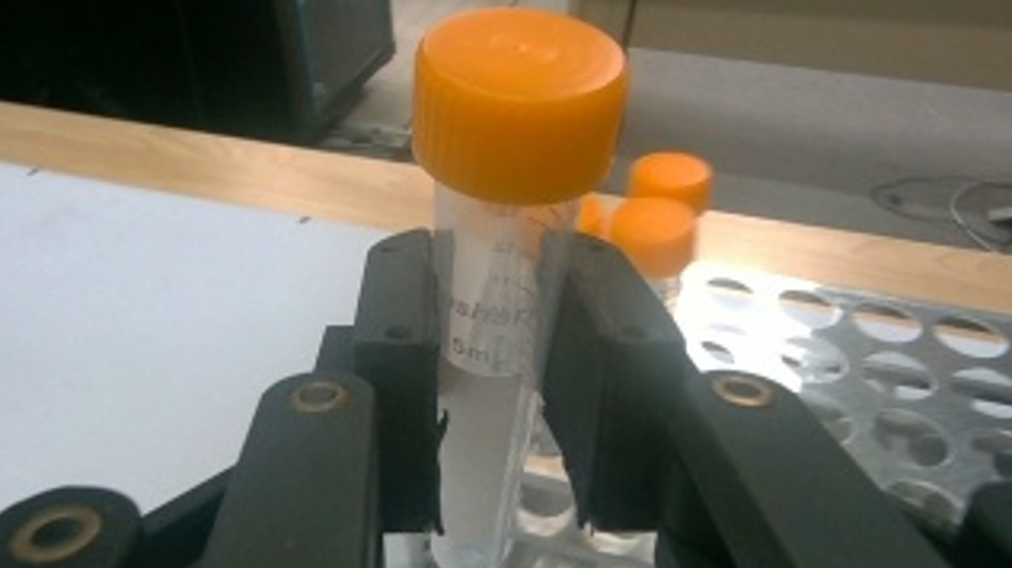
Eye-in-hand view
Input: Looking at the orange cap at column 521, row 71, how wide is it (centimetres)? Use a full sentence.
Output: The orange cap at column 521, row 71 has a width of 2.0 cm.
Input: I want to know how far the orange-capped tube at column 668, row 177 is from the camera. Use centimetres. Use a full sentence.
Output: Looking through the camera, the orange-capped tube at column 668, row 177 is about 18.2 cm away.
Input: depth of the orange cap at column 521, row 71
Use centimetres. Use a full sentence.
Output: The orange cap at column 521, row 71 sits 6.5 cm from the camera.
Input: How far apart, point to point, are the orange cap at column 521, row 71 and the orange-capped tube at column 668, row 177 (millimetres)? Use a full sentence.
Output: The orange cap at column 521, row 71 and the orange-capped tube at column 668, row 177 sit about 128 mm from each other.
